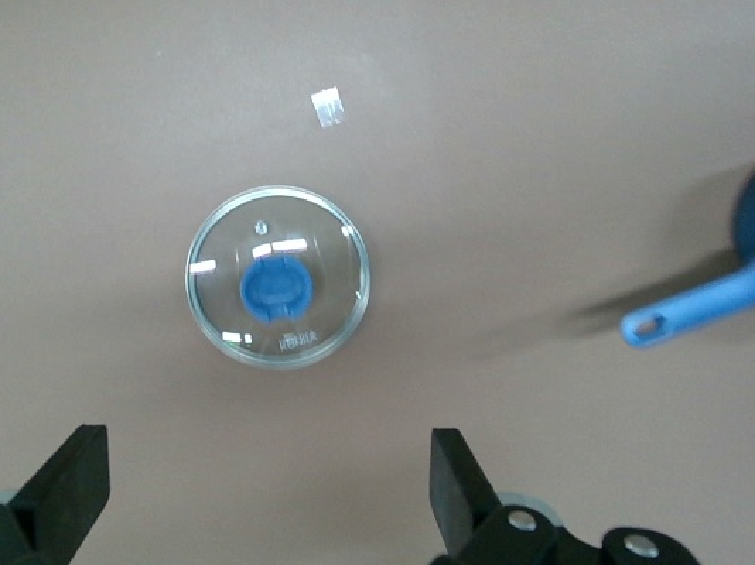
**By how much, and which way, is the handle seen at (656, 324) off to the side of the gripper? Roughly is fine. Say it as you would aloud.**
right: two hundred ninety-five millimetres

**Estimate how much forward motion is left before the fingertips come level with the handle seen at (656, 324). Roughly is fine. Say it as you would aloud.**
two hundred seventy-seven millimetres

